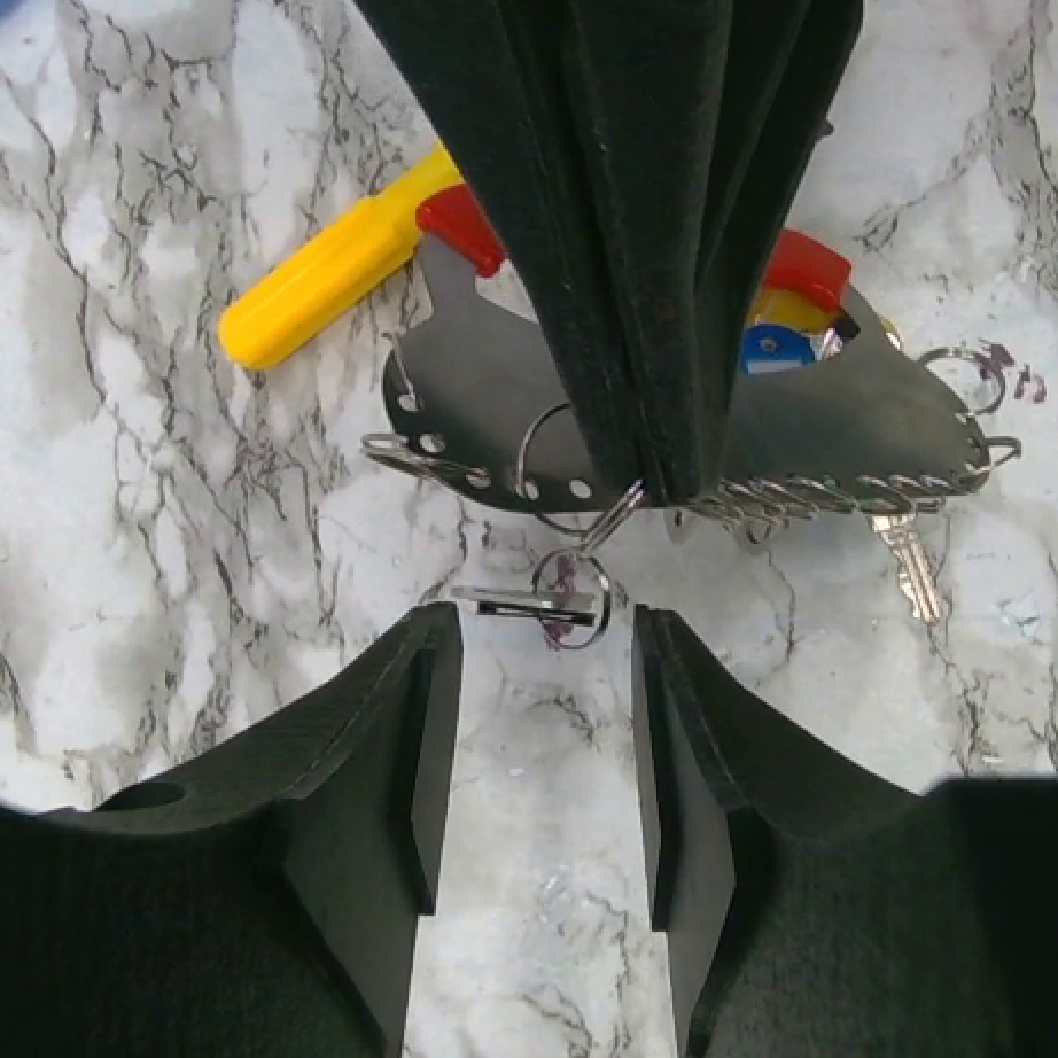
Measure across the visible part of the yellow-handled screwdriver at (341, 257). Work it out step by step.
Physical size ≈ 1.9 cm
Endpoints: (320, 231), (368, 291)
Size in the image = √((368 - 320)² + (291 - 231)²) = 77 px
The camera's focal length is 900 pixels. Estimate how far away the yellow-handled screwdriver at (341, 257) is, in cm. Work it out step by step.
Depth = focal length × physical size / size in the image = 900 × 1.9 / 77 = 22.2 cm
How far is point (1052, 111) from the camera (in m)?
0.238
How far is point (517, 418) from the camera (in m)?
0.153
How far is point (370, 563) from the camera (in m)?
0.246
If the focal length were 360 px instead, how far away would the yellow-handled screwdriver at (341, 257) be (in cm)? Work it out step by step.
Depth = focal length × physical size / size in the image = 360 × 1.9 / 77 = 8.9 cm
